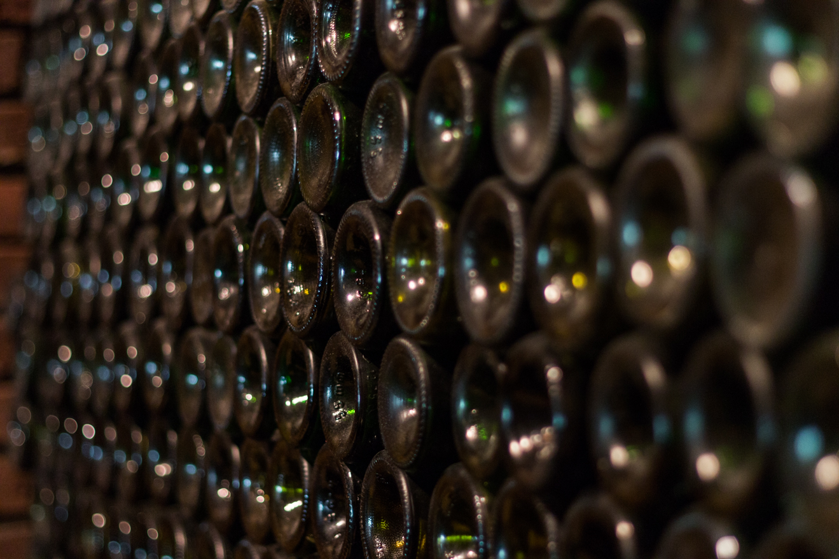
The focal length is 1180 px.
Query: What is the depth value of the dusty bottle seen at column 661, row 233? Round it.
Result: About 52 centimeters.
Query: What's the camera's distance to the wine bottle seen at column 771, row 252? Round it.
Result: About 48 centimeters.
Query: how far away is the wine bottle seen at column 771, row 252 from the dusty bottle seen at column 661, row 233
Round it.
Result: About 5 centimeters.
